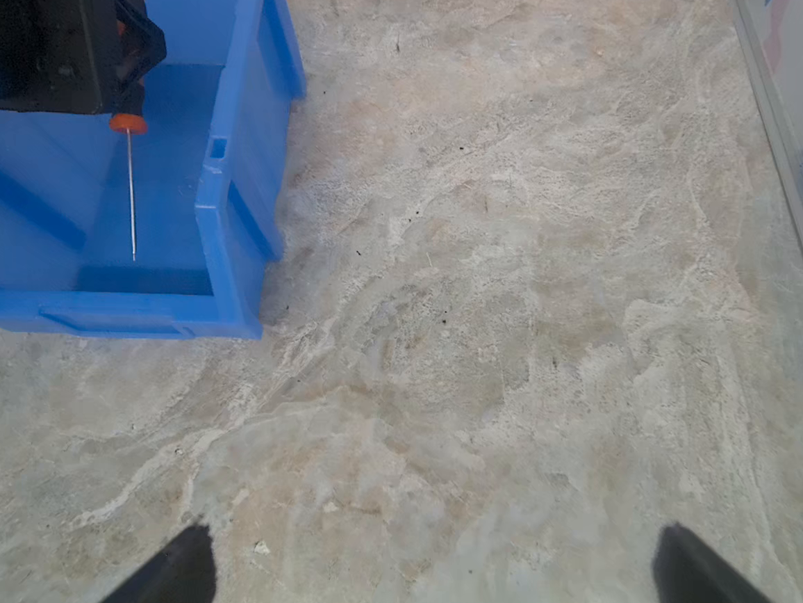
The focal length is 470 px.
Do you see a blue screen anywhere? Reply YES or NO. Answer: NO
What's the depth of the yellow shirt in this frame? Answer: not visible
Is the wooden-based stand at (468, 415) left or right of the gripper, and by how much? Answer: not in view
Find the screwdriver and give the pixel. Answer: (132, 186)
